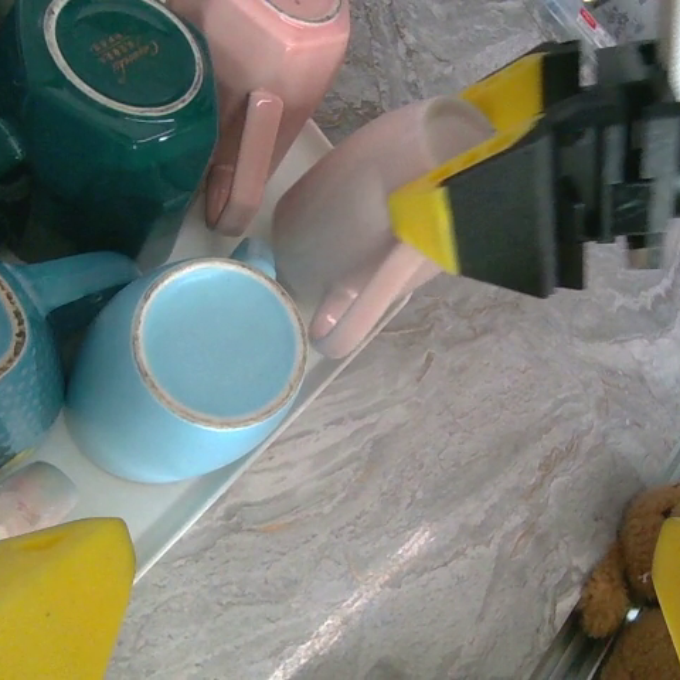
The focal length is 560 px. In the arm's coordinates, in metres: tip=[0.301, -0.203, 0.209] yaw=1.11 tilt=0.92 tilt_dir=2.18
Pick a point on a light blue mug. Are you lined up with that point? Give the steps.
Light blue mug: pixel (194, 361)
Going straight down, the gripper lands at: (175, 536)
Gap right in the image ≈ -0.017 m, after correcting for the viewing angle (in raw pixels, the point is right of the landing spot)
Gap up in the image ≈ 0.053 m
Image right, in the arm's axes = (cos(yaw), sin(yaw)) = (cos(1.11), sin(1.11)) = (0.445, 0.896)
Image up, in the arm's axes = (-sin(yaw), cos(yaw)) = (-0.896, 0.445)
Move = gap right × image right + gap up × image up = -0.017 × (0.445, 0.896) + 0.053 × (-0.896, 0.445) = (-0.055, 0.008) m
Goal = tip + move = (0.301, -0.203) + (-0.055, 0.008) = (0.246, -0.195) m
Distance to move = √((-0.055)² + 0.008²) = 0.056 m
Lined up (within 0.02 m)? 0.056 ≥ 0.02, so no
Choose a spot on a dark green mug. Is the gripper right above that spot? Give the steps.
Dark green mug: pixel (109, 85)
Going straight down, the gripper lands at: (175, 536)
Gap right in the image ≈ -0.055 m
Gap up in the image ≈ 0.133 m
Image right, in the arm's axes = (cos(yaw), sin(yaw)) = (cos(1.11), sin(1.11)) = (0.445, 0.896)
Image up, in the arm's axes = (-sin(yaw), cos(yaw)) = (-0.896, 0.445)
Move = gap right × image right + gap up × image up = -0.055 × (0.445, 0.896) + 0.133 × (-0.896, 0.445) = (-0.144, 0.010) m
Goal = tip + move = (0.301, -0.203) + (-0.144, 0.010) = (0.157, -0.193) m
Distance to move = √((-0.144)² + 0.010²) = 0.144 m
Lined up (within 0.02 m)? 0.144 ≥ 0.02, so no
